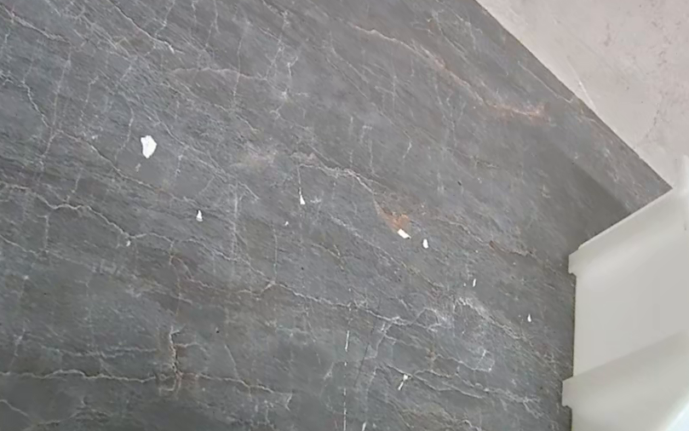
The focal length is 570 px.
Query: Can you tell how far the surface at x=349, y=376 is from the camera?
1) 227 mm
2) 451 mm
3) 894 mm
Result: 1
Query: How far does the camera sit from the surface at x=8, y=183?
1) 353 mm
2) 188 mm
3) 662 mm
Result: 2
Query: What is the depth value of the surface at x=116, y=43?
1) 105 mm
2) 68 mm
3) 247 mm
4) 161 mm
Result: 3
